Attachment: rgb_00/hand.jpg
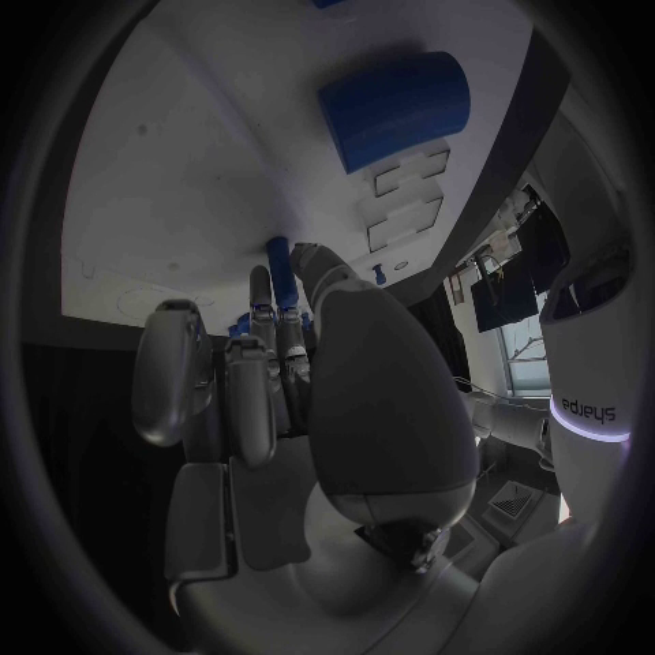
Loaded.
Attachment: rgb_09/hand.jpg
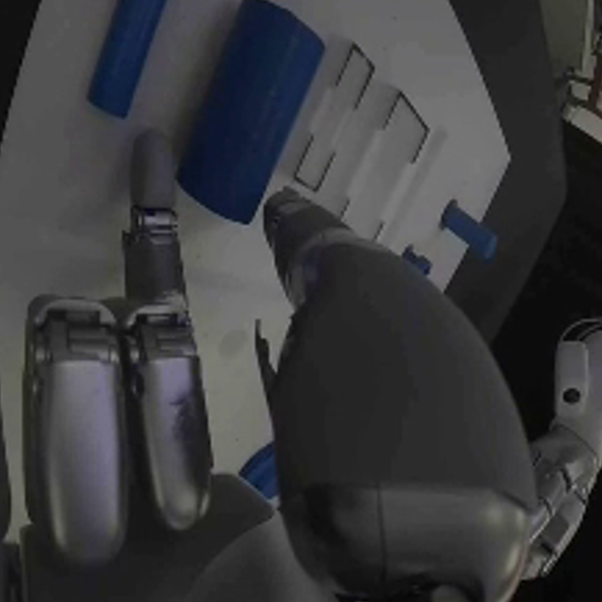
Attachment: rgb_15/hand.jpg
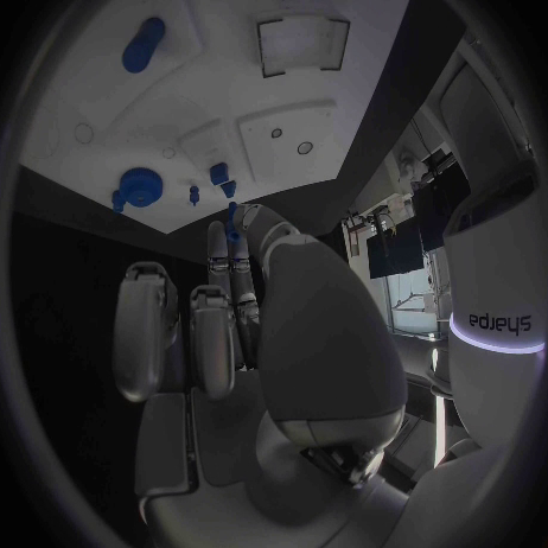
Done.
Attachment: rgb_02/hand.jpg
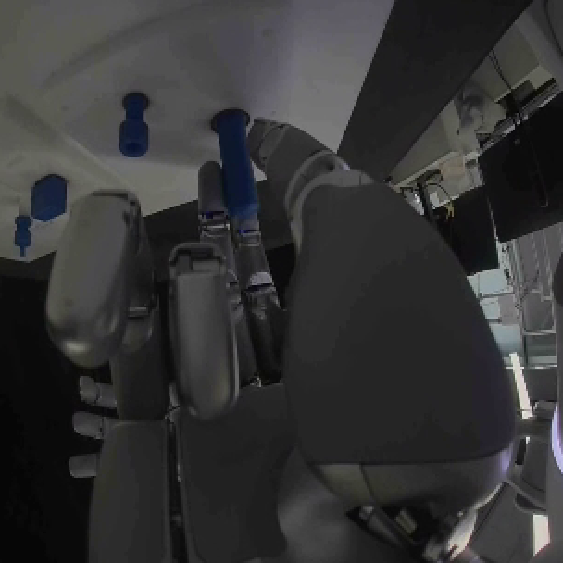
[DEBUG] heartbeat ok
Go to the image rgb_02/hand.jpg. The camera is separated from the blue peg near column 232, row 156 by 12.2 cm.
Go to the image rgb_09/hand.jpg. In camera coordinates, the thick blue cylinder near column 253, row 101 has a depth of 11.1 cm.
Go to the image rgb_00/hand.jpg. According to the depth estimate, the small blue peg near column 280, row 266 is 11.7 cm from the camera.
